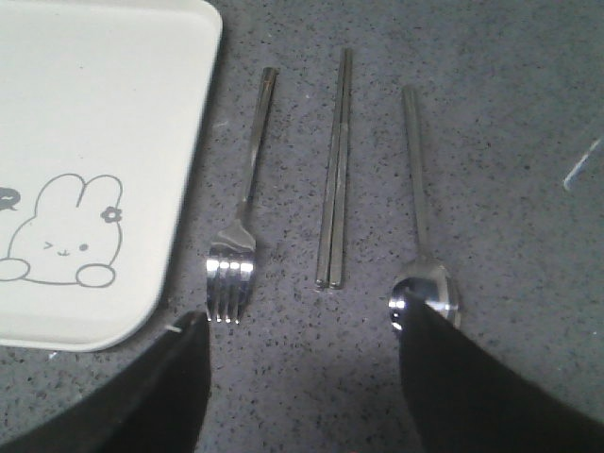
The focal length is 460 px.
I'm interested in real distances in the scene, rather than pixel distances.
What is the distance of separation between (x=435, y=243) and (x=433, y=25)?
0.625ft

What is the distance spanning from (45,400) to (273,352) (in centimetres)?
10.9

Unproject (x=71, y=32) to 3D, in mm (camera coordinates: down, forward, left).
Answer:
(-137, 351, 170)

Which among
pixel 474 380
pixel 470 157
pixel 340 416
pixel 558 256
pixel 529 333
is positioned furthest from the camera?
pixel 470 157

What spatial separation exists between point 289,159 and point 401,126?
0.260ft

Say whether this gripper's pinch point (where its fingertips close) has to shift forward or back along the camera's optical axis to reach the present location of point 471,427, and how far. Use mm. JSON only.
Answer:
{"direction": "back", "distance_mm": 40}

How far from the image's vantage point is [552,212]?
27.6cm

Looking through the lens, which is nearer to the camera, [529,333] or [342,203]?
[529,333]

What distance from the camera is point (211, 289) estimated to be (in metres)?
0.247

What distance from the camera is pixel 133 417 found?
70mm

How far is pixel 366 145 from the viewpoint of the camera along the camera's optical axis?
30.1 cm

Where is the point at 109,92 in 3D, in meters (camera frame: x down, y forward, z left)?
(-0.085, 0.320, 0.130)

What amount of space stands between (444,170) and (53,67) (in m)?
0.279

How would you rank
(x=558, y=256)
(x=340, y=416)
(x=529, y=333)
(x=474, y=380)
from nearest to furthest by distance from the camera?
(x=474, y=380)
(x=340, y=416)
(x=529, y=333)
(x=558, y=256)

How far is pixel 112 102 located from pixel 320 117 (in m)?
0.140

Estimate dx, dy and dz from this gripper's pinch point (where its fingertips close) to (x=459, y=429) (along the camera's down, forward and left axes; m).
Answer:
(0.005, -0.035, -0.025)

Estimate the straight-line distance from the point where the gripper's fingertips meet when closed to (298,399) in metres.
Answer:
0.119

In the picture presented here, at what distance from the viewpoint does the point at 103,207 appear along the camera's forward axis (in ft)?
0.896

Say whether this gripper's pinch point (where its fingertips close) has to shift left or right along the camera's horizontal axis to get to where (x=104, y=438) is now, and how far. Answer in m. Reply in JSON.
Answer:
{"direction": "left", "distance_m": 0.030}

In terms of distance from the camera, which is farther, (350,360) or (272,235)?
(272,235)

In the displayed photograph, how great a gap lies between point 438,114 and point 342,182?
89mm

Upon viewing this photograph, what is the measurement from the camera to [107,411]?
0.072 meters

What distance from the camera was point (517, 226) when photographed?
0.271 m

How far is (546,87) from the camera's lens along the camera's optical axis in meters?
0.329

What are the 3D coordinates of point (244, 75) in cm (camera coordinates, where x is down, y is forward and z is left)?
(-9.9, 33.2, 3.8)

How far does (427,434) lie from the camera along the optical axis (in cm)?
10.0

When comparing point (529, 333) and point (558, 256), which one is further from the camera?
point (558, 256)
